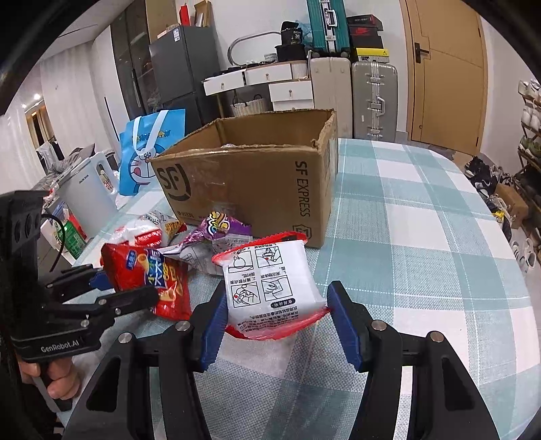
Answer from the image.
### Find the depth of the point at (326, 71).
The camera is 117.4 cm from the point at (326, 71).

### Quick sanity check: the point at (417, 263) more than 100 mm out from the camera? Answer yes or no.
yes

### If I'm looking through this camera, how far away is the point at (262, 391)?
11.4 cm.

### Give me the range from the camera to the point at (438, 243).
I'd estimate 18.4 cm.

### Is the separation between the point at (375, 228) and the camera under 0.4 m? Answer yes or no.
yes

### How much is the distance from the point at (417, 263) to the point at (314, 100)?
They're about 162.4 cm apart.

